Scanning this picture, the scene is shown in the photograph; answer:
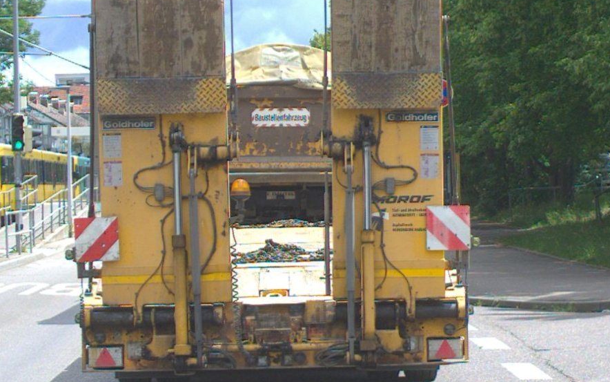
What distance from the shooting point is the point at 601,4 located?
35.0m

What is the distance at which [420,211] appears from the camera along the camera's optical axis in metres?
14.9

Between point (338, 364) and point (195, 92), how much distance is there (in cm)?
195

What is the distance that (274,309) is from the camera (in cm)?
1507

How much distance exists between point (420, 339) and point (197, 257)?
1518mm

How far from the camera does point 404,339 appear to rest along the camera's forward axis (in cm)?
1507

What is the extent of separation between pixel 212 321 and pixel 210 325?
0.50ft

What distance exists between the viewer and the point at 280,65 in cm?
2609

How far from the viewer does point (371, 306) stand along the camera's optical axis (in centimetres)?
1488

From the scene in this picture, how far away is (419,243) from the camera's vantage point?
14.9 meters

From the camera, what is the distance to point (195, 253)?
1475 centimetres

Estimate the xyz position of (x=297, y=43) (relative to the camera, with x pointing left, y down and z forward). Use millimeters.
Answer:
(78, -1635, 26361)

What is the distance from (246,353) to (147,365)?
0.64 metres

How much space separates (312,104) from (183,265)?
443 inches

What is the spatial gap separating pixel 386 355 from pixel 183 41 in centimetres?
232

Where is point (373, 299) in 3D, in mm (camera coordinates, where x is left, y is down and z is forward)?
(-433, 676, 14862)

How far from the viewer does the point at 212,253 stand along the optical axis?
1481cm

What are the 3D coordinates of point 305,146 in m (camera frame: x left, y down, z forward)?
(0.00, -0.49, 26.01)
